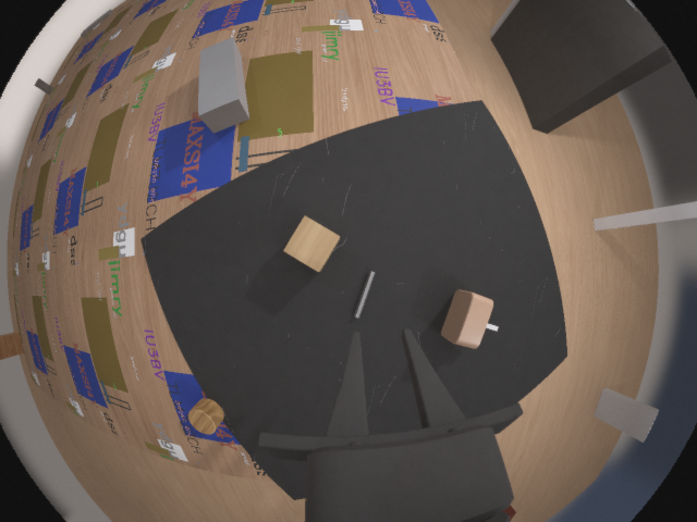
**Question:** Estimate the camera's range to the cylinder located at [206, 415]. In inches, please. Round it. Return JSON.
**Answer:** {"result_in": 6}

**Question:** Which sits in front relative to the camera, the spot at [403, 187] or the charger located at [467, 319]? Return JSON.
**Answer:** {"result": "charger located at [467, 319]"}

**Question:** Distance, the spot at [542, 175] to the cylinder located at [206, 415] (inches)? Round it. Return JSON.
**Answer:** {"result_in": 67}

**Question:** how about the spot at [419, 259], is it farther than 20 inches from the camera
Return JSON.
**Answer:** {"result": false}

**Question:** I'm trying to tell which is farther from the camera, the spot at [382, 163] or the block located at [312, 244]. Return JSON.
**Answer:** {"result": "spot at [382, 163]"}

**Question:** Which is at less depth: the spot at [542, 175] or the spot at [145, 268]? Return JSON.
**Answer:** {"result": "spot at [145, 268]"}

